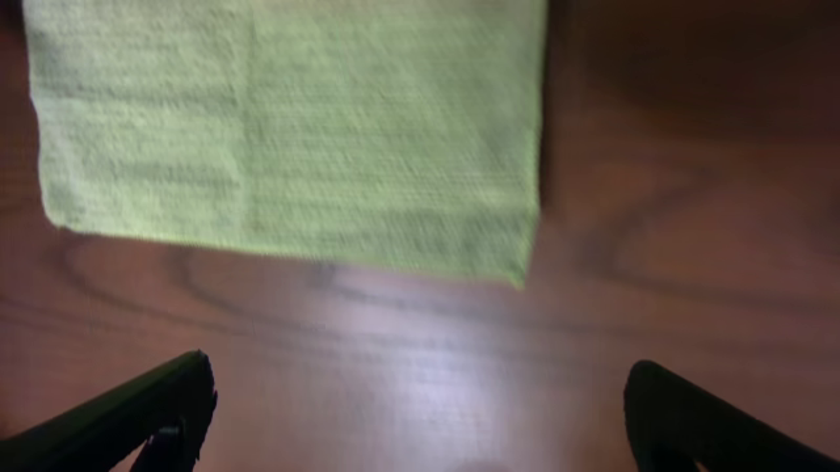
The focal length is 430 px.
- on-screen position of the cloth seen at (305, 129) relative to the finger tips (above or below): above
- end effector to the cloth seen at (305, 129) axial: 14.9 centimetres
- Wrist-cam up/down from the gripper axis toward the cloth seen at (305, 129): up
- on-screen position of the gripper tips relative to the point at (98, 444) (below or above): above
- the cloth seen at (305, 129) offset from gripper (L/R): left: 5.8 centimetres
